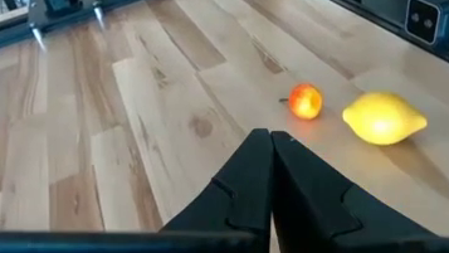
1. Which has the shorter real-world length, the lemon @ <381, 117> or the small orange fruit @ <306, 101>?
the small orange fruit
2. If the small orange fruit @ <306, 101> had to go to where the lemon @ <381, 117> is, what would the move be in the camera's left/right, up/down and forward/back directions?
right by 51 mm, down by 11 mm, back by 52 mm
